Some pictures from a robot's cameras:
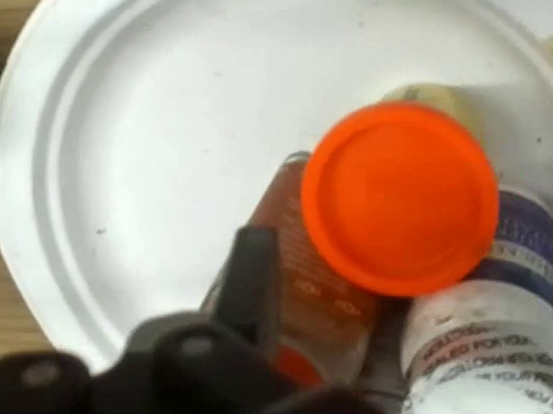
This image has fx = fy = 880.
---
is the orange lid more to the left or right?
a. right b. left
a

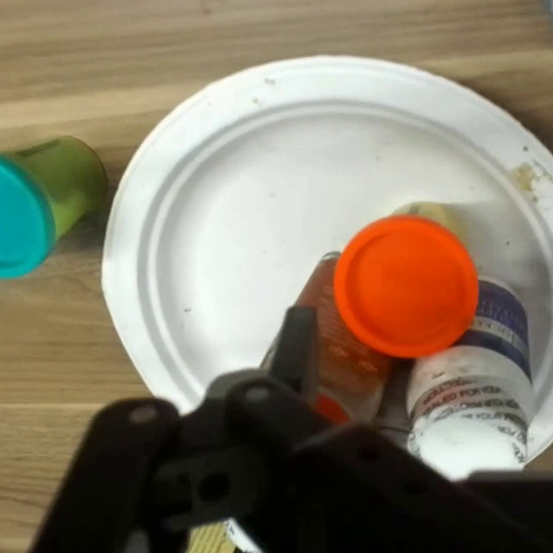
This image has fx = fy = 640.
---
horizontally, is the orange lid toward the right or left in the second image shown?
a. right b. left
a

